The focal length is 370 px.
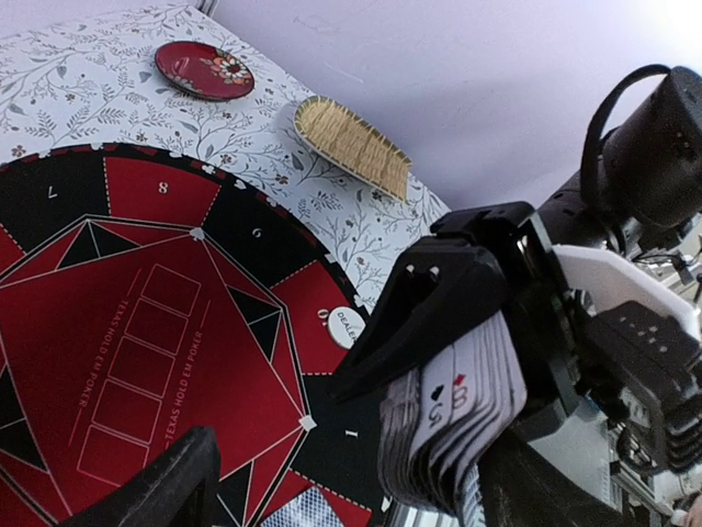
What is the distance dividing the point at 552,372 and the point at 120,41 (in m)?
0.642

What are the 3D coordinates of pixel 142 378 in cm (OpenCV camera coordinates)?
(-15.4, 8.9, 24.1)

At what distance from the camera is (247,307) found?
1.083ft

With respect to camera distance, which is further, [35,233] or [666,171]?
[35,233]

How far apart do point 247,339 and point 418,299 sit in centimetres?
19.9

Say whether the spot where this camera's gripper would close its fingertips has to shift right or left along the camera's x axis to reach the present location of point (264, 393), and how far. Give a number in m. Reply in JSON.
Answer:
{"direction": "left", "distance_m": 0.070}

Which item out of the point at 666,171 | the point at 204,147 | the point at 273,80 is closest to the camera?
the point at 666,171

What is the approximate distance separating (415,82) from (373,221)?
1.018 ft

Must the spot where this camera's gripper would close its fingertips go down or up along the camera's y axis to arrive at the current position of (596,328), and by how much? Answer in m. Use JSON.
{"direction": "up", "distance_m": 0.031}

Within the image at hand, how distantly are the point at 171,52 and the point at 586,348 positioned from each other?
591 millimetres

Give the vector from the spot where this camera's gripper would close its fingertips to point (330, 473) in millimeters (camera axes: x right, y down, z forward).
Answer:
(-15, 131, 188)

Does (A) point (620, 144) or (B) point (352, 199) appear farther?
(B) point (352, 199)

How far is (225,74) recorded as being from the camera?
1.672ft

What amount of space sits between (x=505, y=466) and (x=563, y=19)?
0.685 m

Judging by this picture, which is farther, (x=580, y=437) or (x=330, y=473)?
(x=580, y=437)

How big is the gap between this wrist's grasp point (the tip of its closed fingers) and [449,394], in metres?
0.032

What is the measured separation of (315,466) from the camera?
0.915ft

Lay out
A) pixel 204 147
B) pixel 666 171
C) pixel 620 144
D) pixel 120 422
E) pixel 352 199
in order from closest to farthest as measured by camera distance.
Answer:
pixel 666 171
pixel 620 144
pixel 120 422
pixel 204 147
pixel 352 199

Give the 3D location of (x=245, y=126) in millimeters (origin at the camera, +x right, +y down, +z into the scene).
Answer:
(-140, -180, 475)

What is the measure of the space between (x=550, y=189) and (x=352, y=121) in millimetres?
404

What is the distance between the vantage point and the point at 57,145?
0.291 metres

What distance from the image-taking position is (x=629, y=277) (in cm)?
9.8

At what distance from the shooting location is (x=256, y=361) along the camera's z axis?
1.003ft

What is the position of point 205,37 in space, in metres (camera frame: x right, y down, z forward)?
(-0.255, -0.394, 0.555)

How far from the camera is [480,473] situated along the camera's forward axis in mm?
88

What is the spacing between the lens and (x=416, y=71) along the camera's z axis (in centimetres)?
62.1

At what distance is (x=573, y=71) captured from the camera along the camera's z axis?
51.8 centimetres
